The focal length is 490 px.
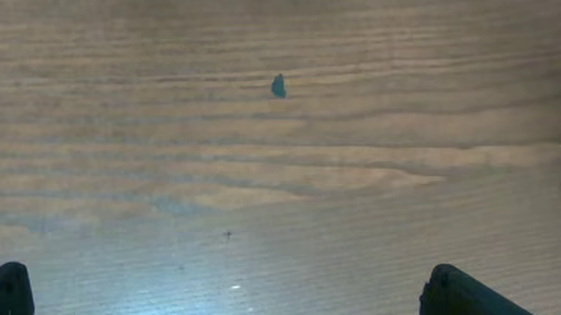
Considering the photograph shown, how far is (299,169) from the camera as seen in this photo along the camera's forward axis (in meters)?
0.34

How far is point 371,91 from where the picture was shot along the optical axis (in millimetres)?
357

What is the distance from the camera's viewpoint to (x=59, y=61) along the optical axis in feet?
0.99

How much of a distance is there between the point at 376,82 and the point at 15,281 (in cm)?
30.5

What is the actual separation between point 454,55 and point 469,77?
0.02 metres

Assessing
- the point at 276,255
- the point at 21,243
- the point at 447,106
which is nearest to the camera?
the point at 21,243

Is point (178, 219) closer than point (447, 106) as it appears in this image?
Yes

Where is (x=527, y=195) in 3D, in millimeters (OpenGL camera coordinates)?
(181, -27, -389)

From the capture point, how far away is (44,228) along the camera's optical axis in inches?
11.85

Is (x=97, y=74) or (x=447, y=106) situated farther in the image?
(x=447, y=106)

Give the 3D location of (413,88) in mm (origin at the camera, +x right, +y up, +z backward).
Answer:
(95, 51, -366)

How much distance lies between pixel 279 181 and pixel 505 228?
0.17 metres

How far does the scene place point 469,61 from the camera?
377mm

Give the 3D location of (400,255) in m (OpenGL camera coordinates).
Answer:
(0.083, -0.068, -0.363)

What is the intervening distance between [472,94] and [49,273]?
32.2cm

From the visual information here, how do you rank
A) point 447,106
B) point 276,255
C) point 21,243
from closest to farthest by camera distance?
point 21,243 < point 276,255 < point 447,106

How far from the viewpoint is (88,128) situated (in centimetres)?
30.7

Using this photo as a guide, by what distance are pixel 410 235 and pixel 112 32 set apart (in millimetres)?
251

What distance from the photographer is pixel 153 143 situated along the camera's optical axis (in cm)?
31.8

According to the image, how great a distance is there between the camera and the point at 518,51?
1.272 feet

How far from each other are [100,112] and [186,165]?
66 mm

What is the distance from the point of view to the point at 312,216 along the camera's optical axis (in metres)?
0.35

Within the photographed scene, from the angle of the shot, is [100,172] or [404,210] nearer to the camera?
[100,172]
